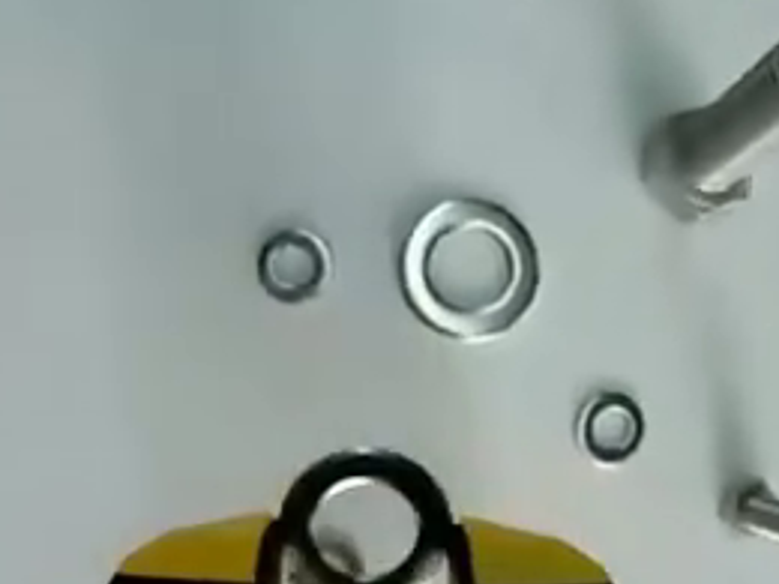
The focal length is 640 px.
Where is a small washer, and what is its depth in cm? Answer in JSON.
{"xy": [295, 259], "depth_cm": 16.0}
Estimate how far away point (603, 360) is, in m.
0.150
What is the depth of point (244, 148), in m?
0.167
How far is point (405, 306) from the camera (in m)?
0.156
